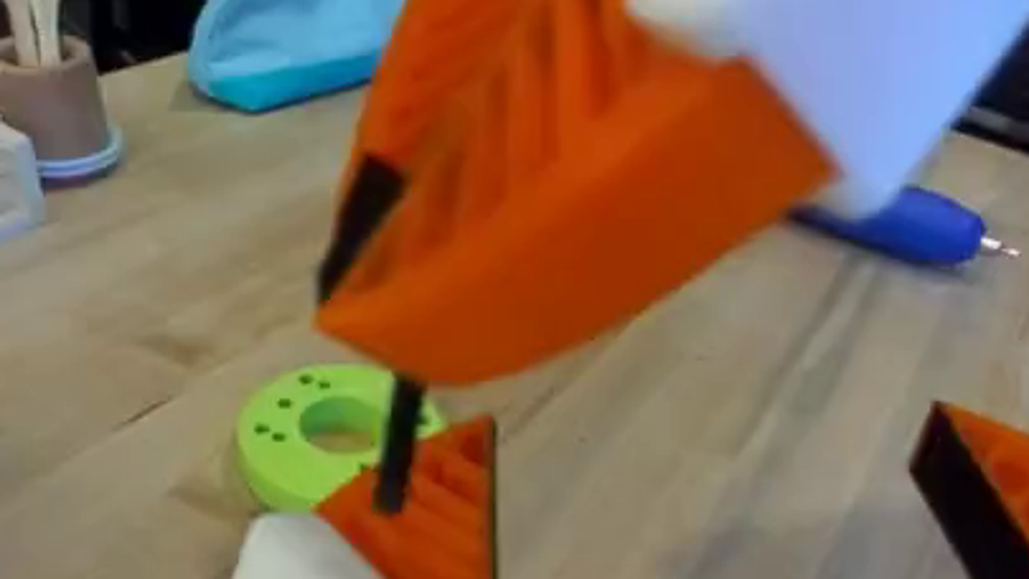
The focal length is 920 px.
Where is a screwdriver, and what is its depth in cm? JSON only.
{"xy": [926, 229], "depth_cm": 59.6}
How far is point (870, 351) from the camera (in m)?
0.533
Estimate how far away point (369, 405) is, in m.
0.410
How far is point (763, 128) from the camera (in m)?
0.081
